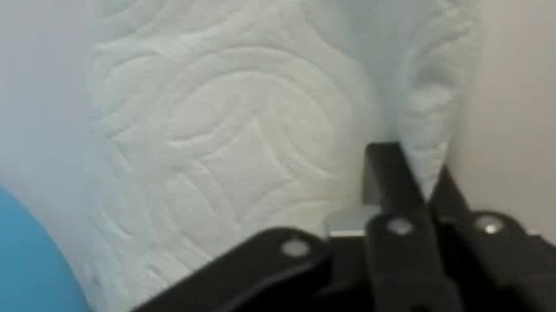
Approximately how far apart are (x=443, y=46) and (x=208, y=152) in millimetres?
57

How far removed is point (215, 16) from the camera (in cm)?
16.6

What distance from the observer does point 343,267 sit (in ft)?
0.416

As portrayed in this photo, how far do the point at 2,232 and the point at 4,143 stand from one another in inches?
1.88

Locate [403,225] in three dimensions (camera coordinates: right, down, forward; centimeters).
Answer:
(2.1, 1.2, 12.9)

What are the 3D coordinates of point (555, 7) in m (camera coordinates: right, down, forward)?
(0.059, -0.032, 0.160)

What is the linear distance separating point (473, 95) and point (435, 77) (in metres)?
0.027

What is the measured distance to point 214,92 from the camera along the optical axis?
168 mm

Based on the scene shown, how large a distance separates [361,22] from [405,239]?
5.4 centimetres

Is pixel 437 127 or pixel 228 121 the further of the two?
pixel 228 121

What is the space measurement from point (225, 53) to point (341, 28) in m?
0.026

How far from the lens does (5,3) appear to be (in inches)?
8.39

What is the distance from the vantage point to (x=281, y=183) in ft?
0.551

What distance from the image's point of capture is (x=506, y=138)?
0.552 ft

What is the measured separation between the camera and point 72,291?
200mm

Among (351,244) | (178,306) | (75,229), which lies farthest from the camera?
(75,229)

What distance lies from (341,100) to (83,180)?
8.6cm

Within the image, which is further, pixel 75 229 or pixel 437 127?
pixel 75 229

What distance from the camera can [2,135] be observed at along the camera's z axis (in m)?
0.221

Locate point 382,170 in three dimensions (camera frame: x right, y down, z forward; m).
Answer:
(0.021, 0.003, 0.153)

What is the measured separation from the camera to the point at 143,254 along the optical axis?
0.177 metres

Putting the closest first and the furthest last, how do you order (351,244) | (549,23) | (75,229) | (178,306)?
1. (178,306)
2. (351,244)
3. (549,23)
4. (75,229)

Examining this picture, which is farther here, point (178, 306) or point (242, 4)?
point (242, 4)
